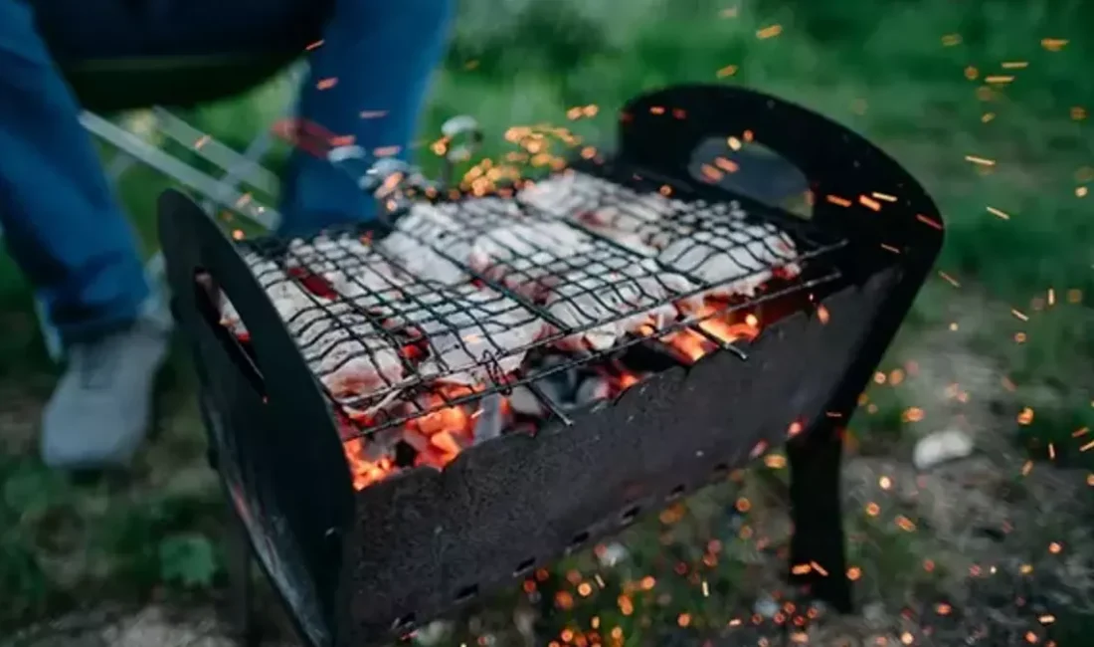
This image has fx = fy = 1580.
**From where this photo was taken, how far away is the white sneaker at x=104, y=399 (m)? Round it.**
1.92 m

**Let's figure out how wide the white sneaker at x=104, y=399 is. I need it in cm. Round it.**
12 cm

